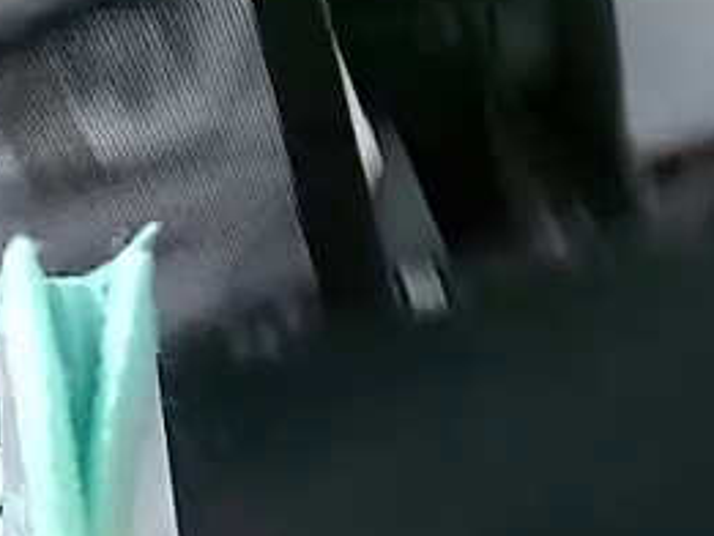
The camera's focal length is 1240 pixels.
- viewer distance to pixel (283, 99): 623 mm.
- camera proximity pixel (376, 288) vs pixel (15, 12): Pixel (15, 12).
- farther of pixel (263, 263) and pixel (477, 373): Pixel (263, 263).
